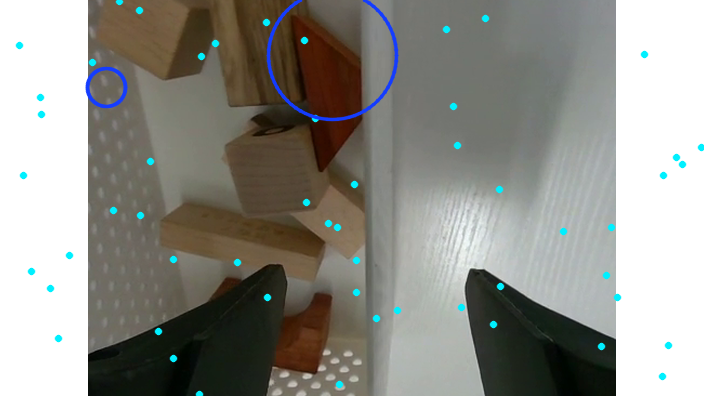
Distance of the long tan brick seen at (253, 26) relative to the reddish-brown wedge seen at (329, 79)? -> 3.2 cm.
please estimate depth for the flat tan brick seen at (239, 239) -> 19.8 cm.
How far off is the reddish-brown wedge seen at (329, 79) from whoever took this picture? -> 16.2 cm.
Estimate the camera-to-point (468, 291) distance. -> 14.3 cm.
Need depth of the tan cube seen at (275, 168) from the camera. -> 16.3 cm.
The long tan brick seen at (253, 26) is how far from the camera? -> 15.9 cm.
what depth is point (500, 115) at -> 18.3 cm.
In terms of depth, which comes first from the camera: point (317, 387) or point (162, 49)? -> Point (162, 49).
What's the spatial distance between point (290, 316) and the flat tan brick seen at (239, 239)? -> 6.5 cm.
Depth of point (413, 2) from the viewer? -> 17.6 cm.
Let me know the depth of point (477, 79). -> 18.1 cm.
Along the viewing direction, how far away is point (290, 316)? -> 23.9 cm.
